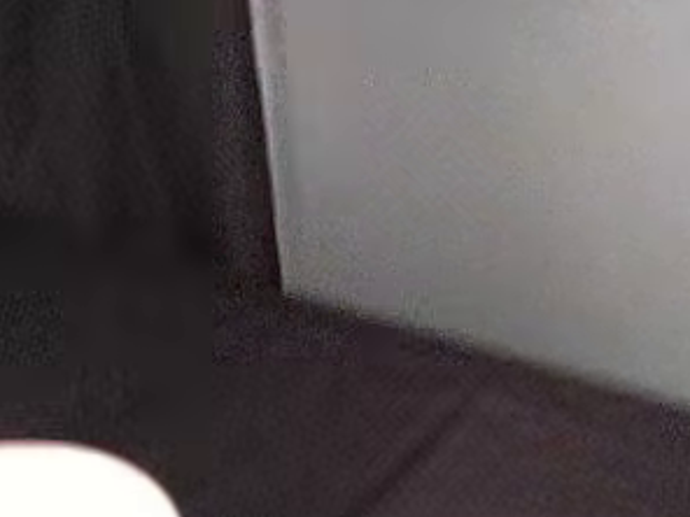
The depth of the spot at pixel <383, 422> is 16.5 inches.
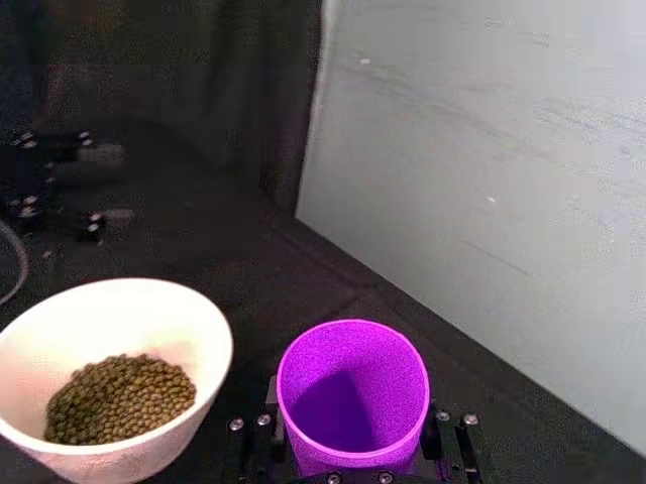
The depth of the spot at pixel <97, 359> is 11.6 inches.
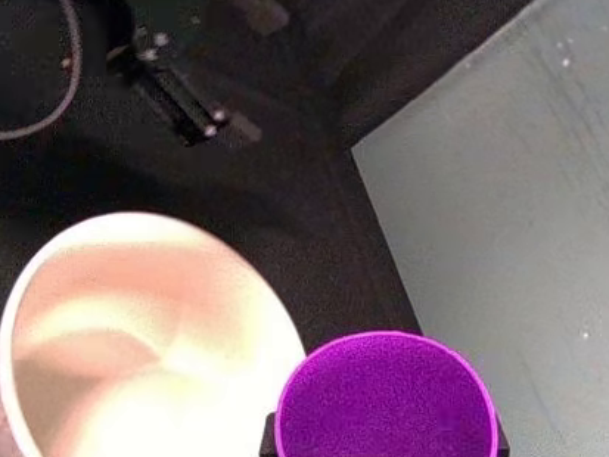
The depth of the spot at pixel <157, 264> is 10.8 inches.
